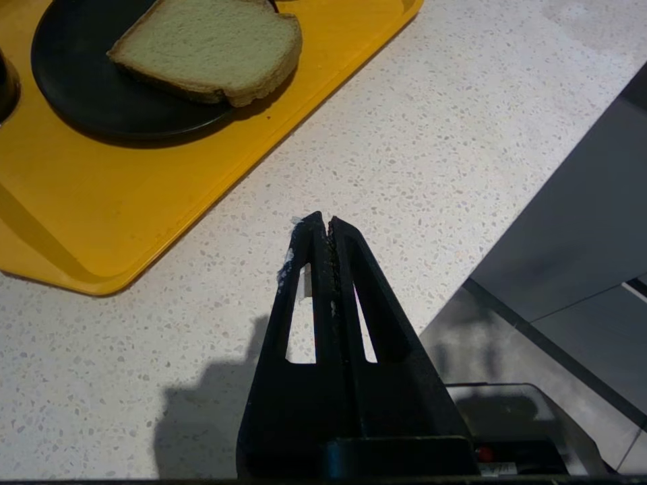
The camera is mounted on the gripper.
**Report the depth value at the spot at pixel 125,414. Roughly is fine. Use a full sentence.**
The spot at pixel 125,414 sits 0.26 m from the camera.

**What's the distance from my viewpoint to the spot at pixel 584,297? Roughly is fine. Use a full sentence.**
The spot at pixel 584,297 lies at roughly 0.85 m from the camera.

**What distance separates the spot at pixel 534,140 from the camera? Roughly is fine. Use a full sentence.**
The spot at pixel 534,140 is at a depth of 0.36 m.

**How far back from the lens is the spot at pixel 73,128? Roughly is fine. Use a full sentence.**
The distance from the camera to the spot at pixel 73,128 is 0.33 m.

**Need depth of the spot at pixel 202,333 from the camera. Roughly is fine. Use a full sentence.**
Relative to the camera, the spot at pixel 202,333 sits at a depth of 0.28 m.

